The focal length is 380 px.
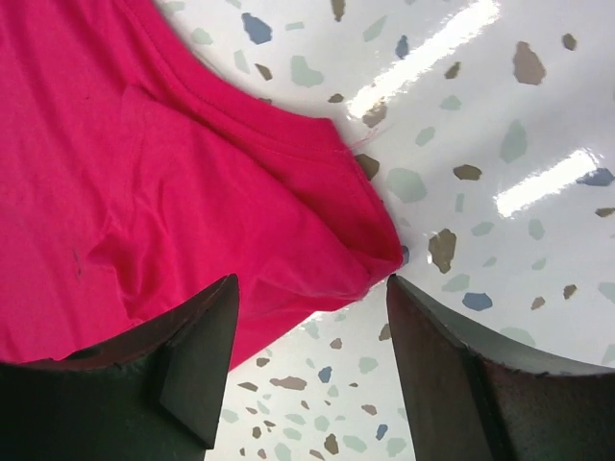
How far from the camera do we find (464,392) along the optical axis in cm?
7.1

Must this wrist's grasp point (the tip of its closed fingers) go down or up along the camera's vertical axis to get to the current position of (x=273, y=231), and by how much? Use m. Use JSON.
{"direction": "up", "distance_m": 0.021}

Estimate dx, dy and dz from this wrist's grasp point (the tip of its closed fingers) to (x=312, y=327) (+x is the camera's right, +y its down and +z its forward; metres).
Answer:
(0.000, 0.046, 0.116)

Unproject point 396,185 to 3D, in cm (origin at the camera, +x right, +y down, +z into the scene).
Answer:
(4.6, -2.9, 21.4)

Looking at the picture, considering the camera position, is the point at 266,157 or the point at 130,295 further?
the point at 130,295

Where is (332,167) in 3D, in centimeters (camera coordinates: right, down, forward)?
(1.0, -4.0, 22.0)

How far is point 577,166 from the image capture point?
0.18 meters

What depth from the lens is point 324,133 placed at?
0.710 feet

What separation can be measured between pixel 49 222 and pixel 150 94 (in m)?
0.17

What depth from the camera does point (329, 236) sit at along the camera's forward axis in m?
0.22

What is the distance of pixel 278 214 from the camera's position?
9.20 inches

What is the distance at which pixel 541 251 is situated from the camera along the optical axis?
19.8 centimetres

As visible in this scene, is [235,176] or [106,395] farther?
[235,176]

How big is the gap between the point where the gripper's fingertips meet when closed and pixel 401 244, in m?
0.09

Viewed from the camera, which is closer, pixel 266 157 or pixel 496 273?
pixel 496 273

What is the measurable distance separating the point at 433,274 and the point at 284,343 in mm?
122

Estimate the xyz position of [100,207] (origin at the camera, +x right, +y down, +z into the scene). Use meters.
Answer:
(-0.171, -0.023, 0.298)

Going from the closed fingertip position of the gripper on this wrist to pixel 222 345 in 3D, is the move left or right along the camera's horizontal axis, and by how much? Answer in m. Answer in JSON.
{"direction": "left", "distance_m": 0.028}

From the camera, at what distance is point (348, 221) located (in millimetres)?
227

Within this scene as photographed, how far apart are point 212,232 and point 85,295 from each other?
0.17 metres

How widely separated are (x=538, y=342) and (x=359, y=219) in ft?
0.41

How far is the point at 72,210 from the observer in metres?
0.31

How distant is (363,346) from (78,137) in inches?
10.26

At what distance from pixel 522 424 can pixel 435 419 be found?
3.5 centimetres

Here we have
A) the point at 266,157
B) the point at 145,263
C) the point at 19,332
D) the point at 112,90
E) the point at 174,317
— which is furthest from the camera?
the point at 19,332

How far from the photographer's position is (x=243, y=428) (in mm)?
324

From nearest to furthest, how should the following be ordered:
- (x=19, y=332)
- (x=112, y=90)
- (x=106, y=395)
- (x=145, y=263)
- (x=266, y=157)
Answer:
(x=106, y=395)
(x=266, y=157)
(x=112, y=90)
(x=145, y=263)
(x=19, y=332)
